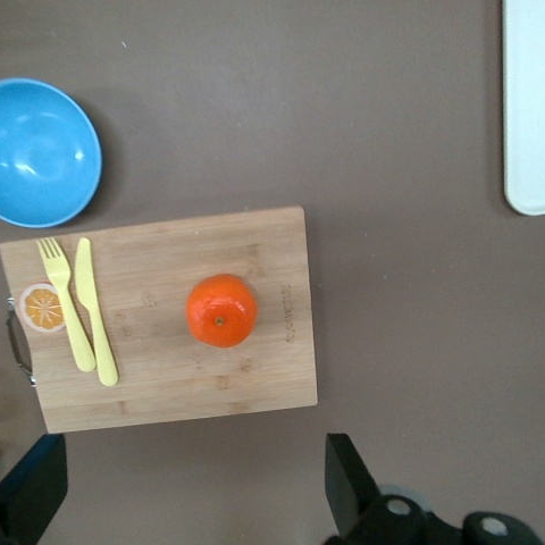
<question>Which is closer: the wooden cutting board, the orange?</question>
<answer>The orange.</answer>
<question>Any idea how wide the orange is?</question>
<answer>7.2 cm.</answer>
<question>Compute the norm of the vector from the wooden cutting board at column 199, row 385 to the orange at column 221, row 309.</question>
<answer>13.1 cm.</answer>
